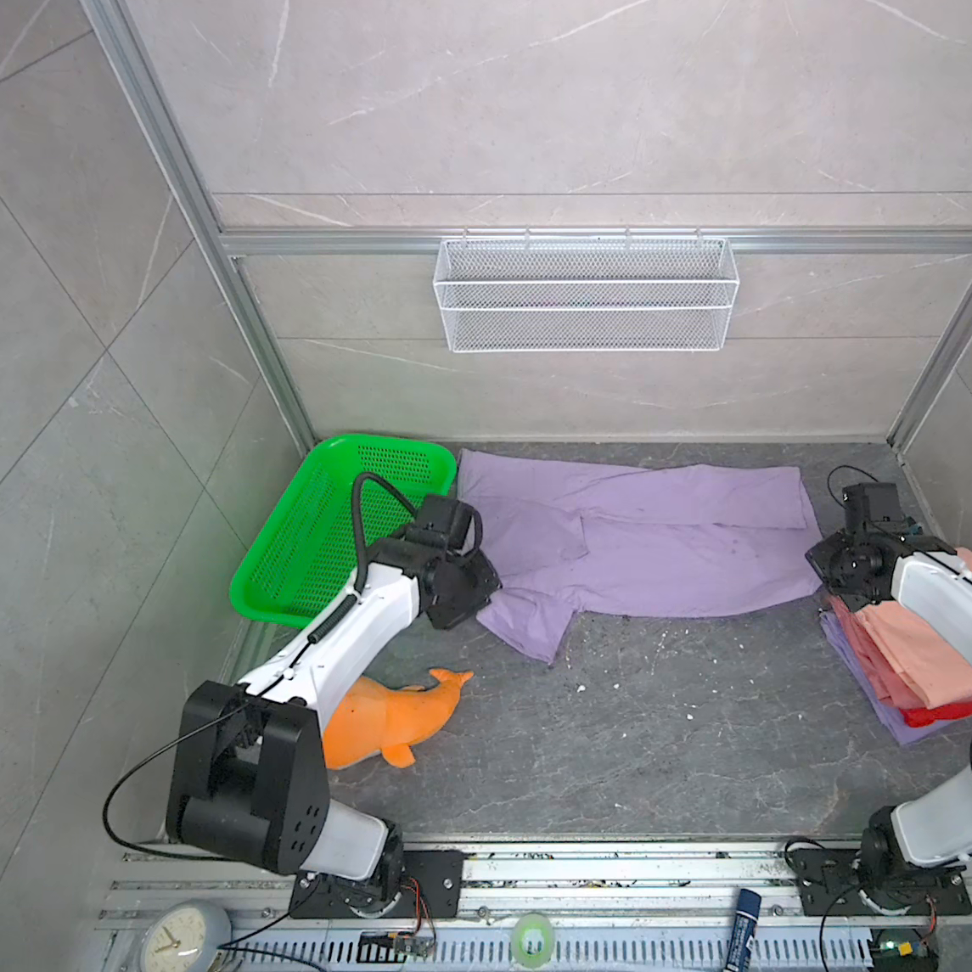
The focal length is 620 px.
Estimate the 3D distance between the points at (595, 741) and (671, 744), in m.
0.105
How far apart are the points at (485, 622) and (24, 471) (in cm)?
54.8
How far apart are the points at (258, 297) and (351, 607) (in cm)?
70.9
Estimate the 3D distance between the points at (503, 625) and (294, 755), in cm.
50.3
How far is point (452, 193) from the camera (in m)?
0.888
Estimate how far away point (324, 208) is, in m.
0.909
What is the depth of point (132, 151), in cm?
80.9
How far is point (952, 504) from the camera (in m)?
1.120
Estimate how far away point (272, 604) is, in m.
0.990
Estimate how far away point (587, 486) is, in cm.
114.8
